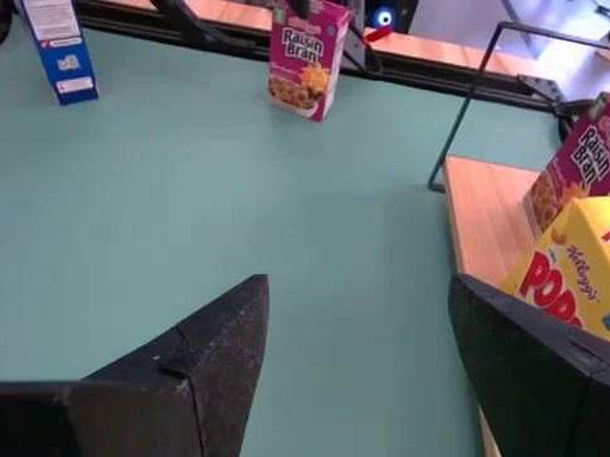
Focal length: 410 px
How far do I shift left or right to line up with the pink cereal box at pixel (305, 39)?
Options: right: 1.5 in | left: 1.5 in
left: 1.5 in
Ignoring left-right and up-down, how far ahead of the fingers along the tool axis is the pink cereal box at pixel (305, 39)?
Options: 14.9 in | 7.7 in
14.9 in
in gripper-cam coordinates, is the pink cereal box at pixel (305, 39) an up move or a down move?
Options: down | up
up
